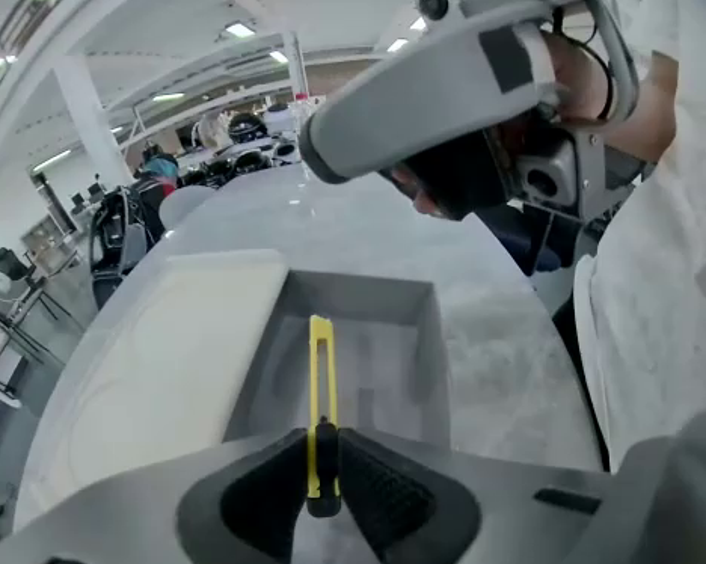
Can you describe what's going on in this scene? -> A gripper with dark fingertips is holding a slim yellow and black object over an open grey container on a pale table, next to a flat white board. A person in white stands on the right with a hand in a grey handheld device. Behind them is a large, bright room with white columns, ceiling lights and assorted equipment.
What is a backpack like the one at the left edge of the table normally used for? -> It is normally used for carrying belongings on your back.
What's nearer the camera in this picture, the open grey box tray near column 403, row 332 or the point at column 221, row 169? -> open grey box tray near column 403, row 332
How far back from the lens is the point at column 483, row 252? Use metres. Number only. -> 0.318
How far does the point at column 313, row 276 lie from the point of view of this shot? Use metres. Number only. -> 0.198
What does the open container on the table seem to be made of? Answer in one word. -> Plastic
